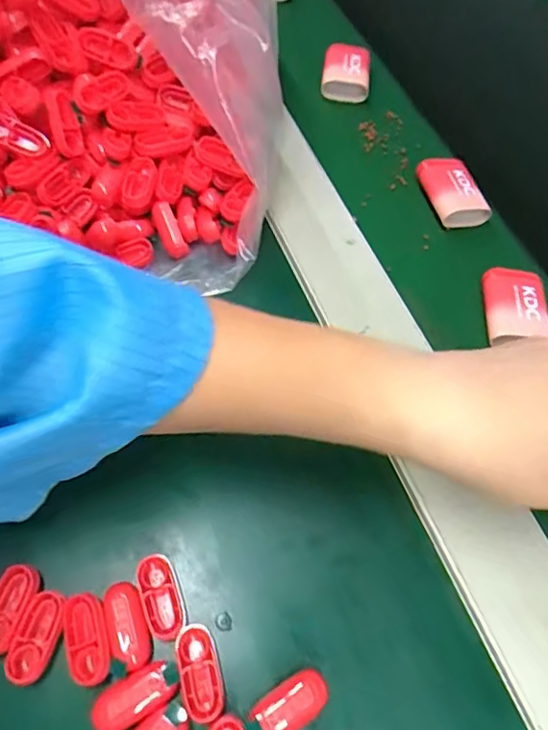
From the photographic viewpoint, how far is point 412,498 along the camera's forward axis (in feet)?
0.829

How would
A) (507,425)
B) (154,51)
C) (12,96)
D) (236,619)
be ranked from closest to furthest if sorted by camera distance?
(507,425) < (236,619) < (12,96) < (154,51)

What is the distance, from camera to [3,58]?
296 mm

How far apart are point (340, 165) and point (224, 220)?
0.348 ft

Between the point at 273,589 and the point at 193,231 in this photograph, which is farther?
the point at 193,231

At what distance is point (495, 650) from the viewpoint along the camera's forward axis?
0.759 feet

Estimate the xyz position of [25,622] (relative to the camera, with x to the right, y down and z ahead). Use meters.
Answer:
(-0.102, 0.106, 0.221)

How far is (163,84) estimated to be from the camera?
328 millimetres

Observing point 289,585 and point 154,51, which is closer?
point 289,585

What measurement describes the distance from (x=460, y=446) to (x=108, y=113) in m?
0.257

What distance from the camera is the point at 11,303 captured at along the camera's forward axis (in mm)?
160

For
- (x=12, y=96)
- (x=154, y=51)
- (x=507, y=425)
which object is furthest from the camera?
(x=154, y=51)

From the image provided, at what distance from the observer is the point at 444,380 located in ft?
0.654

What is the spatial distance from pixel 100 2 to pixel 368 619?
0.360 metres

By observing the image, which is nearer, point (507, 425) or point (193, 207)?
point (507, 425)

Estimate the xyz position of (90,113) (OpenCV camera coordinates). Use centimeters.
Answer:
(-10.3, -14.1, 30.3)

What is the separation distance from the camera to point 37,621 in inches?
8.73

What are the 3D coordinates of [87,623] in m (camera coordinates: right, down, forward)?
(-0.076, 0.106, 0.221)

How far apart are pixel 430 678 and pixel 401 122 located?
363 millimetres

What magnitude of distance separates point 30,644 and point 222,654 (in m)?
0.078

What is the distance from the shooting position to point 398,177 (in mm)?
374

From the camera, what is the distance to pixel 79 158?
30.7 cm

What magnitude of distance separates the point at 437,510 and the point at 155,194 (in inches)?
9.00
